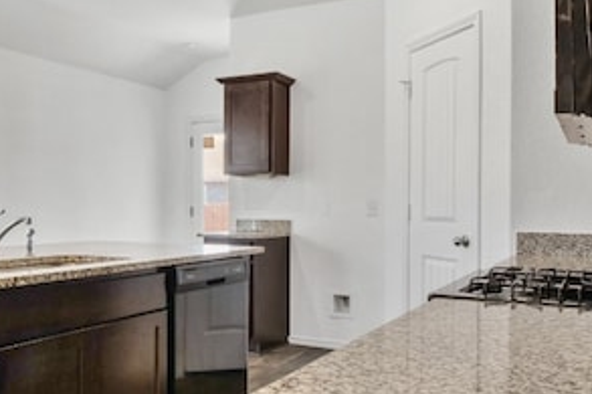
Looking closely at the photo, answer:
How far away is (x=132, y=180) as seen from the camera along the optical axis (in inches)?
264

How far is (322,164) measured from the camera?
5052 millimetres

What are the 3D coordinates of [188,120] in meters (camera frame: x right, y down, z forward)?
(-1.24, -0.87, 7.01)

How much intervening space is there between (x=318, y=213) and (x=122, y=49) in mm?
2597

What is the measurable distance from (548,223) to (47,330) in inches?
82.8

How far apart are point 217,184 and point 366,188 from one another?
2354mm

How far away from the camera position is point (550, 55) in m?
2.85

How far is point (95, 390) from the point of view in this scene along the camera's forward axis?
2261 mm

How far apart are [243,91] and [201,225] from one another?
2.19 m

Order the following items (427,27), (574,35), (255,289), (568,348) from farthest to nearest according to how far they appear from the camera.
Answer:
1. (255,289)
2. (427,27)
3. (574,35)
4. (568,348)

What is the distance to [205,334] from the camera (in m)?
2.89

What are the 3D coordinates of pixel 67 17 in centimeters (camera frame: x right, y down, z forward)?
(-193, -151, 508)

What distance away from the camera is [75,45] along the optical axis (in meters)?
5.59

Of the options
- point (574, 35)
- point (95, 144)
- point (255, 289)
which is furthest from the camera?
point (95, 144)

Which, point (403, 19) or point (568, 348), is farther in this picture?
point (403, 19)

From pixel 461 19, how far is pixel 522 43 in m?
0.51

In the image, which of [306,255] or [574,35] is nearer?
[574,35]

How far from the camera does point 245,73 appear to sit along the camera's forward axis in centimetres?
535

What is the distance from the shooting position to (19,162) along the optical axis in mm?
5373

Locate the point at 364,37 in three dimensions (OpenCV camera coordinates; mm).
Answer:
(514, -1236, 4906)

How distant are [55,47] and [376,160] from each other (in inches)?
121

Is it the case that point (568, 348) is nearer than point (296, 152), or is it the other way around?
point (568, 348)

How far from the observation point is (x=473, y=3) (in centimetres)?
323
